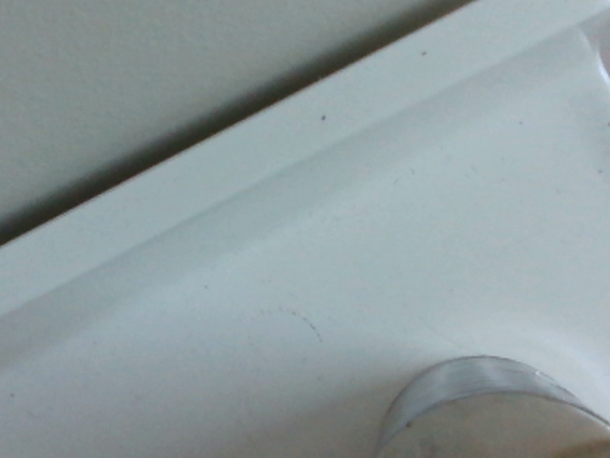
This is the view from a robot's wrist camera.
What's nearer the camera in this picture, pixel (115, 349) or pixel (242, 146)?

pixel (242, 146)

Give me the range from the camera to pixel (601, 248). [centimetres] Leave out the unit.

36.0

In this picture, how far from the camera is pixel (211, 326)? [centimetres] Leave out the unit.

36.4

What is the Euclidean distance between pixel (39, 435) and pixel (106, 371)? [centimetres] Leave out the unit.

3.1

